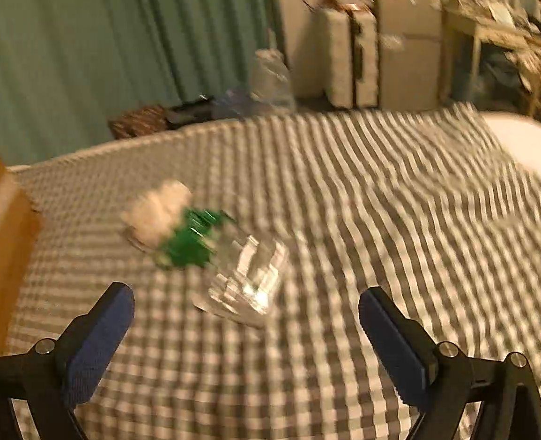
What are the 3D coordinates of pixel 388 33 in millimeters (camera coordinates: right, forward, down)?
(644, 1193, -959)

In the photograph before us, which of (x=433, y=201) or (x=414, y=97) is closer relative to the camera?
(x=433, y=201)

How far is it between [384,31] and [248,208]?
4.717ft

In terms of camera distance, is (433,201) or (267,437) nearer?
(267,437)

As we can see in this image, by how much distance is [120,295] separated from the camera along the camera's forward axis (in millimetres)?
89

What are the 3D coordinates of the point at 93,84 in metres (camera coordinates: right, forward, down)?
(-0.860, 1.113, -0.660)

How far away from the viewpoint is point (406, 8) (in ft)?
3.58

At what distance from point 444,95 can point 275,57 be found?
1164mm

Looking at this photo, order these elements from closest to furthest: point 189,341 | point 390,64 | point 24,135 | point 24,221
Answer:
point 189,341
point 24,221
point 24,135
point 390,64

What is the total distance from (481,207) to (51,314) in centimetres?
51.5

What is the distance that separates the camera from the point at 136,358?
0.22 m

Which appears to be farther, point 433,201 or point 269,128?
point 269,128

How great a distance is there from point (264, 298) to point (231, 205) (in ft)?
0.41

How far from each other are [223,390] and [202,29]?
1991 millimetres

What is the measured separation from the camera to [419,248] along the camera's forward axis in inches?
9.85

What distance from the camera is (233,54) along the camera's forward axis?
67.22 inches

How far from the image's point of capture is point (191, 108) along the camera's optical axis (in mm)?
1854

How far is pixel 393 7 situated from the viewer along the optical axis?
3.595 feet

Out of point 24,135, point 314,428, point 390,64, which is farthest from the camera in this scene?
point 390,64

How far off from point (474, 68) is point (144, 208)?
1.82 m

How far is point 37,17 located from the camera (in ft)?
2.10

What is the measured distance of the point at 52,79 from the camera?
81.9 cm

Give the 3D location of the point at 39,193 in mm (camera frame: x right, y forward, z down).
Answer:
(-422, 405, -44)
